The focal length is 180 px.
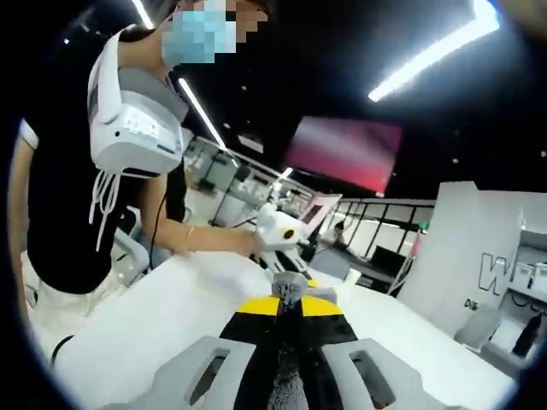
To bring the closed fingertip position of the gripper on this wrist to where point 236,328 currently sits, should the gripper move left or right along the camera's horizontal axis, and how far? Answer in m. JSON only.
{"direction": "left", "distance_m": 0.032}

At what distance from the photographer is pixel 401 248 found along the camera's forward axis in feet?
10.292

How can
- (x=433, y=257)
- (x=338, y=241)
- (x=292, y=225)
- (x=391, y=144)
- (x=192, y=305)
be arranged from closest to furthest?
(x=192, y=305) → (x=292, y=225) → (x=391, y=144) → (x=433, y=257) → (x=338, y=241)

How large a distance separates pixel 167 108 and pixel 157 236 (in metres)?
0.292

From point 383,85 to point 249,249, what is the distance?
6.436ft

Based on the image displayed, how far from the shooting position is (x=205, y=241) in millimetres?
387

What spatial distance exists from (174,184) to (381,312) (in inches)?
49.00

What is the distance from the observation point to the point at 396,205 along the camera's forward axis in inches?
149.20

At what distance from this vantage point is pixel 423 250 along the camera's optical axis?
2083mm

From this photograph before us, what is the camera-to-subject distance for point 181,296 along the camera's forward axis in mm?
247

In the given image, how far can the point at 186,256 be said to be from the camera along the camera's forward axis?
39.5cm

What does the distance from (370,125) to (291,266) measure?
29.91 inches

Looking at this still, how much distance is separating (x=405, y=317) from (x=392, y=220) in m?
3.721

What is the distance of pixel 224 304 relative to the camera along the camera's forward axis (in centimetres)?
29.3

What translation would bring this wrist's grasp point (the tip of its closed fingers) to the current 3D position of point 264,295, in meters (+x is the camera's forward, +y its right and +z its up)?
(0.275, -0.054, -0.147)

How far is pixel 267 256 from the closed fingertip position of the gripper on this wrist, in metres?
0.209

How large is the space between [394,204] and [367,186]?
3.987 m

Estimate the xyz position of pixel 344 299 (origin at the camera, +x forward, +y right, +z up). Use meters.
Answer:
(0.610, 0.240, -0.335)

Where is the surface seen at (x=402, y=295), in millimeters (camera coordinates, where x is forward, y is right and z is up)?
(2075, 1801, -1261)

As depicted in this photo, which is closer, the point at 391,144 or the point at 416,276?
the point at 391,144

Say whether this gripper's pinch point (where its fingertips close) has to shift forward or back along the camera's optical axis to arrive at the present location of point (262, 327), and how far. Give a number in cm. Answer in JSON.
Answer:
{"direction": "back", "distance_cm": 5.9}

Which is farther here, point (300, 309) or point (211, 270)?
point (211, 270)

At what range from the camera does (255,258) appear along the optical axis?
1.233ft

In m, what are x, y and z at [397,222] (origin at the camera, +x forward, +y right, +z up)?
(3.561, 2.629, -0.235)

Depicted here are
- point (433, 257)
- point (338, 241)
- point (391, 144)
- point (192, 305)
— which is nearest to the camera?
point (192, 305)

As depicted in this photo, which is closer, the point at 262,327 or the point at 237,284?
the point at 262,327

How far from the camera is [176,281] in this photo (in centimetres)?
27.8
